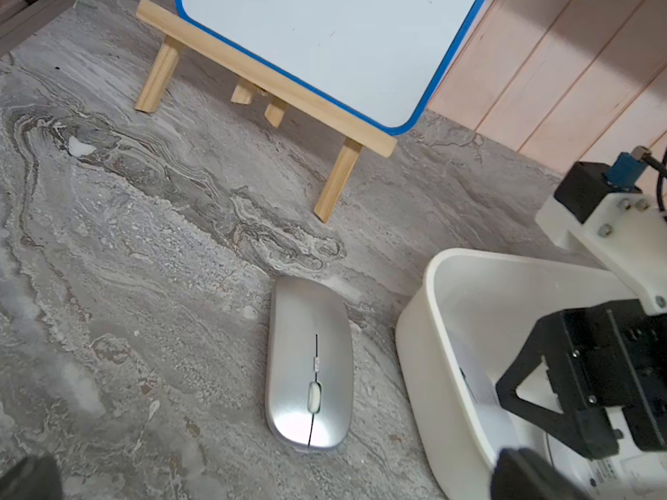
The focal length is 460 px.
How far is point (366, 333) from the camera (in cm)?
33.6
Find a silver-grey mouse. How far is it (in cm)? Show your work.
Location: (309, 364)
Opposite edges: (307, 448), (313, 282)
Size in pixels = √((313 - 307)² + (448 - 282)²) = 166 px
Actual size ≈ 10.2 cm
Distance = focal length × actual size / size in pixels = 460 × 10.2 / 166 = 28.3 cm
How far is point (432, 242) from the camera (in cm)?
42.3
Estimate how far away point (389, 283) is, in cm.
37.4
